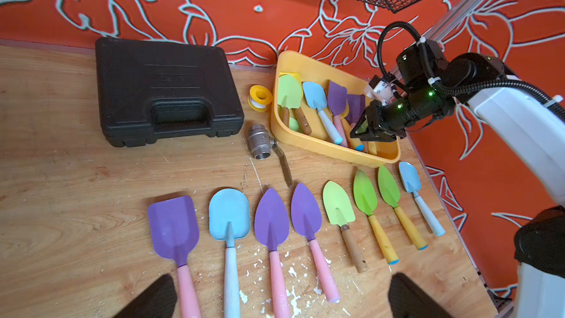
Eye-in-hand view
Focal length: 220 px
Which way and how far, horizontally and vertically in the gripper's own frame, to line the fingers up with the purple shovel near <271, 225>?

left by 1.8 cm, down by 20.7 cm

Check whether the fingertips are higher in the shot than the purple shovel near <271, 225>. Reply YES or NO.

NO

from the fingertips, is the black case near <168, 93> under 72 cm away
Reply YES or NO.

YES

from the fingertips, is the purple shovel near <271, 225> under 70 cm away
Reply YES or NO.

YES

